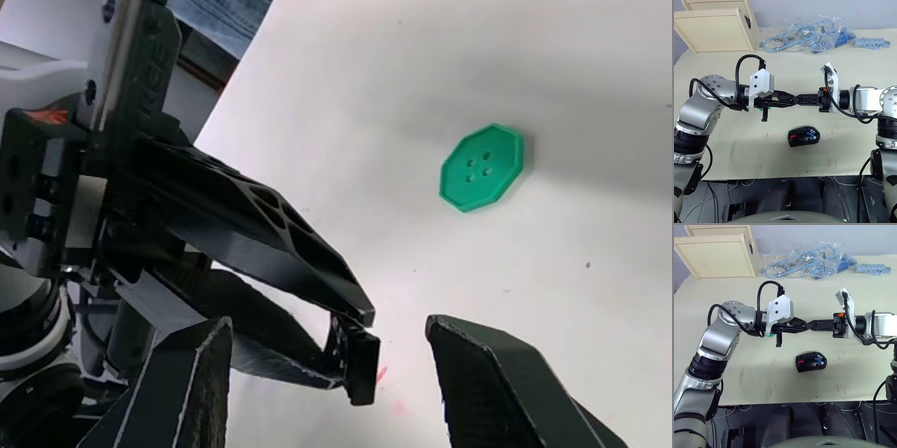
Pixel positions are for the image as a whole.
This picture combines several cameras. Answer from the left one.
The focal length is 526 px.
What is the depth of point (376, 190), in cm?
33.3
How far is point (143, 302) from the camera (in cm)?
14.7
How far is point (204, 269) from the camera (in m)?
0.151
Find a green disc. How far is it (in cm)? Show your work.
Location: (482, 165)
Endpoints: (453, 204), (512, 129)
Size in the image = sqrt((512 - 453)^2 + (204 - 129)^2) = 95 px
Physical size ≈ 4.5 cm
Distance = focal length * physical size / size in the image = 526 * 4.5 / 95 = 24.9 cm
